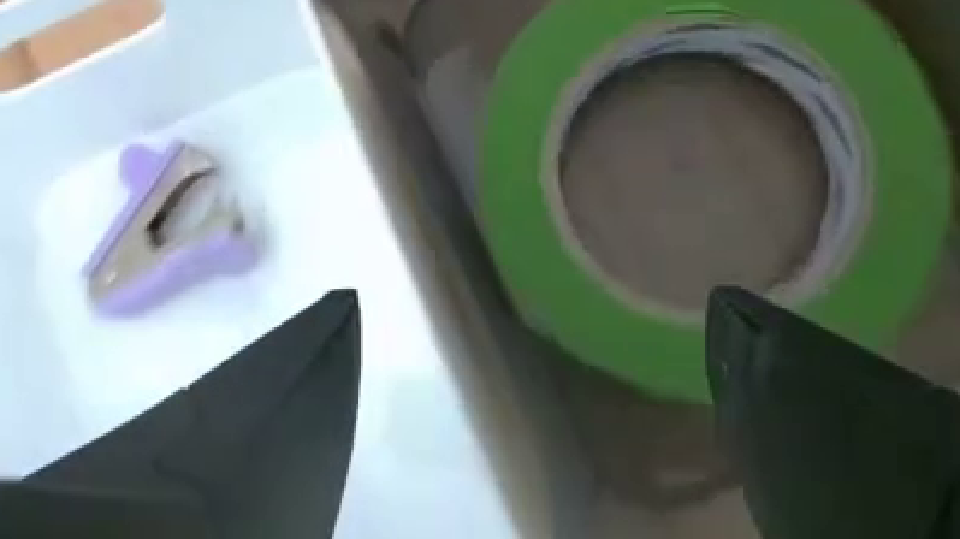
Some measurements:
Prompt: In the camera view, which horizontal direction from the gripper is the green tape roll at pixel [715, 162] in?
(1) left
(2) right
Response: 2

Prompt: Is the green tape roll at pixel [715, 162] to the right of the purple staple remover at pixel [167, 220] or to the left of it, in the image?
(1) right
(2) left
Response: 1

